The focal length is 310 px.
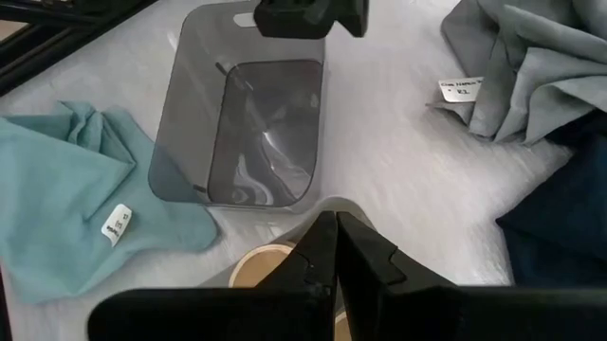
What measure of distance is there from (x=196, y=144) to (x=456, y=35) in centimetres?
30.6

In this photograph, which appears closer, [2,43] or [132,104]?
[132,104]

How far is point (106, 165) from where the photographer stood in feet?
1.082

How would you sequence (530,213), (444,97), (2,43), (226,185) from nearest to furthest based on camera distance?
(530,213) < (444,97) < (226,185) < (2,43)

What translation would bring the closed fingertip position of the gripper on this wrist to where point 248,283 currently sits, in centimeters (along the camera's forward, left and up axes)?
(8.1, 4.6, -5.1)

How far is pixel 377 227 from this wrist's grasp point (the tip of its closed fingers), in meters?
0.192

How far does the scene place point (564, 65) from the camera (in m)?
0.250

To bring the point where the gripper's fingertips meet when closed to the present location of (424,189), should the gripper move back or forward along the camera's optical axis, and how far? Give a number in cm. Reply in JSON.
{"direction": "forward", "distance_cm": 18.3}

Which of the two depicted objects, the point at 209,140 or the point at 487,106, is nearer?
the point at 487,106

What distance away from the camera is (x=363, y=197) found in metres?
0.301

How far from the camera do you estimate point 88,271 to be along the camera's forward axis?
0.994 ft

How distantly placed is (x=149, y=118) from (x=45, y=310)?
9.28 inches

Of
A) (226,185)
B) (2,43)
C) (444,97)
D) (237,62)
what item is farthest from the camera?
(2,43)

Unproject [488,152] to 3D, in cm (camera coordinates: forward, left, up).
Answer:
(29.1, -17.2, 1.8)

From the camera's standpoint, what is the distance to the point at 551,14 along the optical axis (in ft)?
0.899

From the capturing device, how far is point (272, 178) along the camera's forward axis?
322mm

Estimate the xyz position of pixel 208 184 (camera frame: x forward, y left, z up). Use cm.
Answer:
(33.3, 10.7, -1.4)

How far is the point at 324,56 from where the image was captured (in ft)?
1.161

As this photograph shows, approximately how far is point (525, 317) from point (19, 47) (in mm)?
628

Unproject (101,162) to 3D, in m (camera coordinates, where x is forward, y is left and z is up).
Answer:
(0.327, 0.220, 0.010)

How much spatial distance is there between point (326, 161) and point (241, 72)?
0.505 ft

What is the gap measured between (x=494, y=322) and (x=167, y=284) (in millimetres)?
334

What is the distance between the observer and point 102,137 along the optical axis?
354 millimetres

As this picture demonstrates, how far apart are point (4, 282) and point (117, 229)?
0.544 ft

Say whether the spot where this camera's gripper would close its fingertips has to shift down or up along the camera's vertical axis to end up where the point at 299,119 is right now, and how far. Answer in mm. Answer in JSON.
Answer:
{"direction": "up", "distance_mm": 75}

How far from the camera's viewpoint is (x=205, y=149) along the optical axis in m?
0.345
